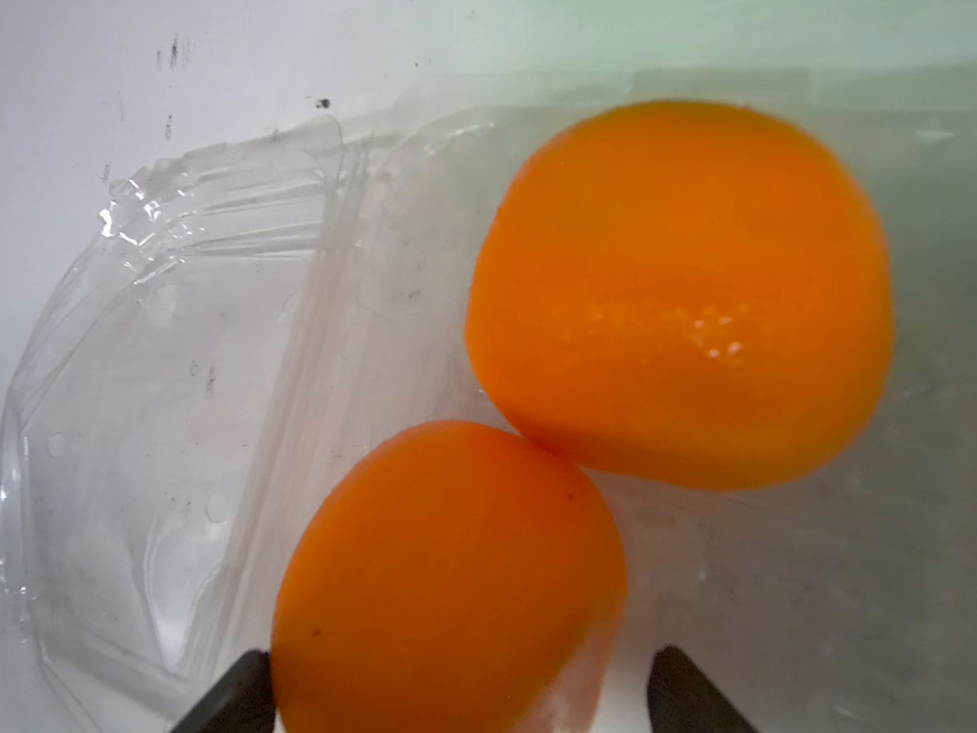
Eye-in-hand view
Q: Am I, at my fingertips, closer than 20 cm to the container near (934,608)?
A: yes
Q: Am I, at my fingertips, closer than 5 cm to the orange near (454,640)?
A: yes
